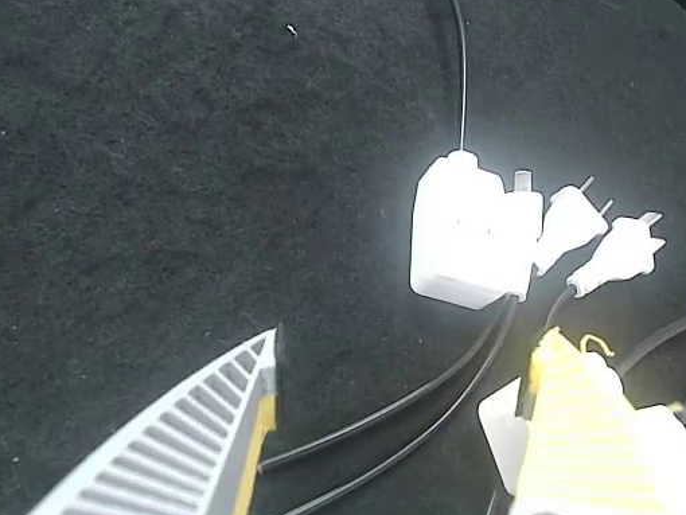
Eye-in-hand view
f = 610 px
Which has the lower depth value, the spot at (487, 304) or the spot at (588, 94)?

The spot at (487, 304).

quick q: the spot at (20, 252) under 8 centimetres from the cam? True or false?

False.

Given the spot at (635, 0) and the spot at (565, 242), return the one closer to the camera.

The spot at (565, 242).

